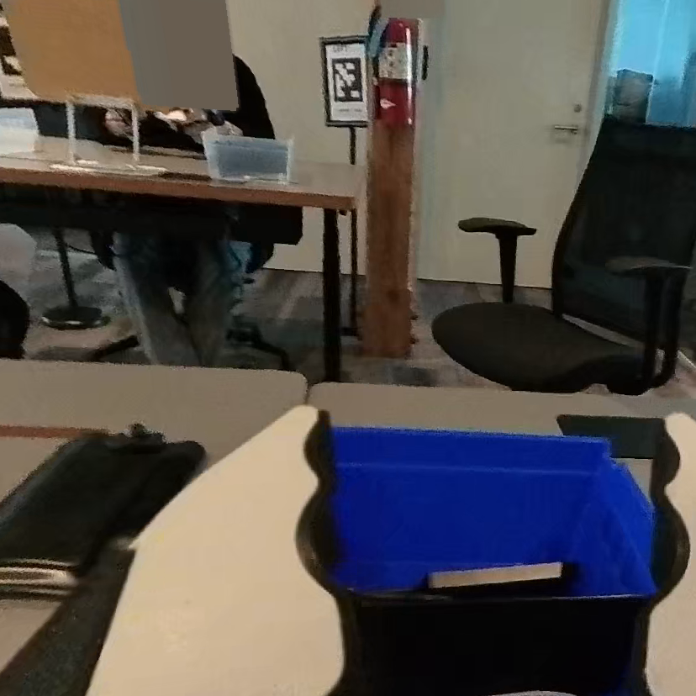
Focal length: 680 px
The distance of the blue bin seen at (479, 497) from the spot at (300, 257) is about 12.6 ft.
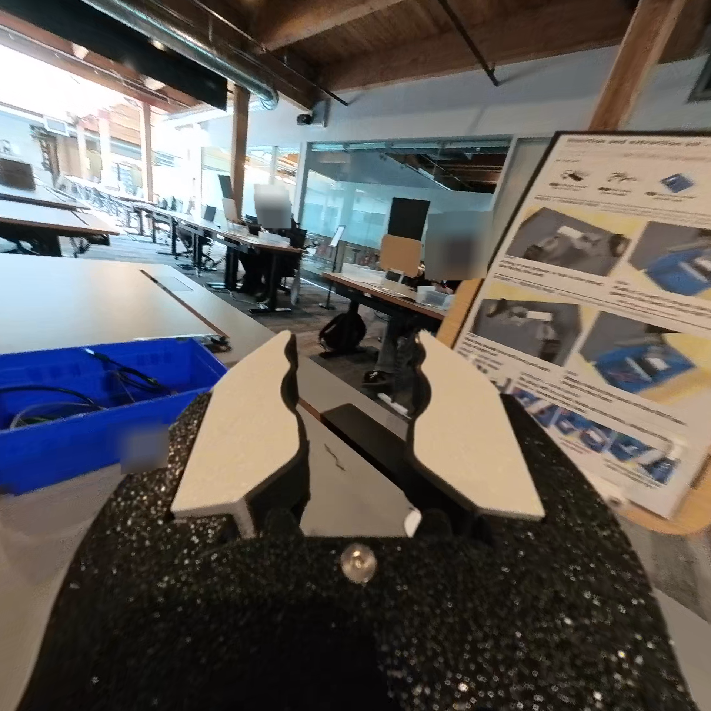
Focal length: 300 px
The distance of the black strip seen at (369, 430) from the instruction board seen at (589, 308) is about 1.4 ft.
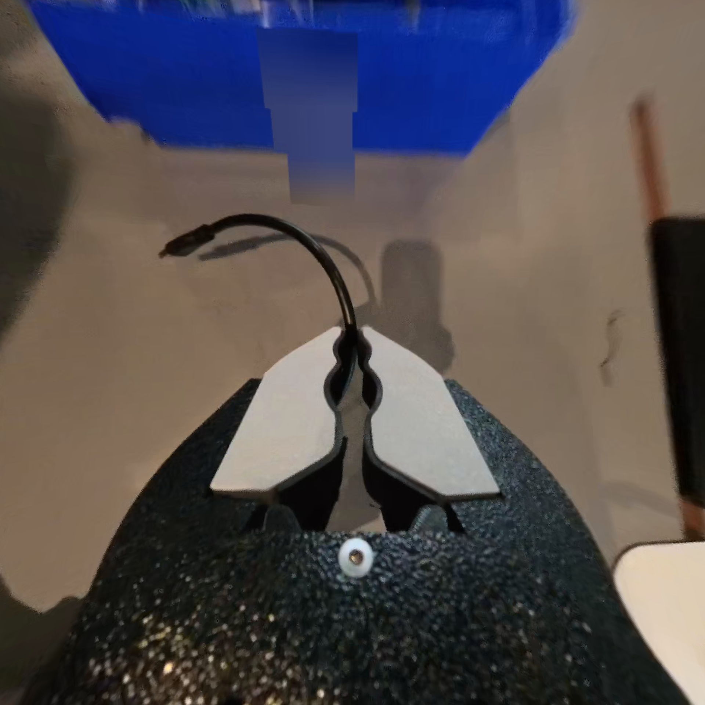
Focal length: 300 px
The distance of the tabletop seen at (114, 362) from the blue bin seen at (152, 76) is about 0.6 ft.
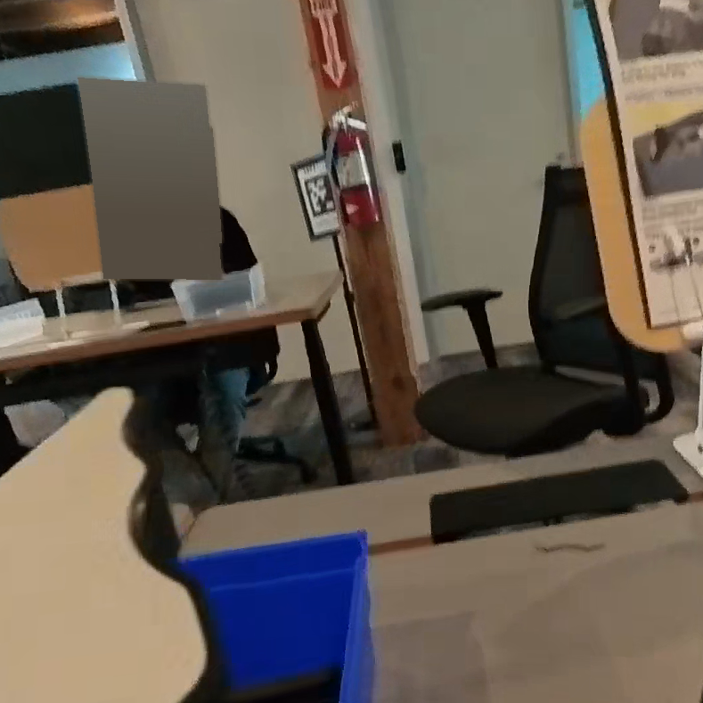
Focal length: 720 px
The distance of the blue bin seen at (292, 593) from the grey table seen at (542, 669) is about 0.6 ft.
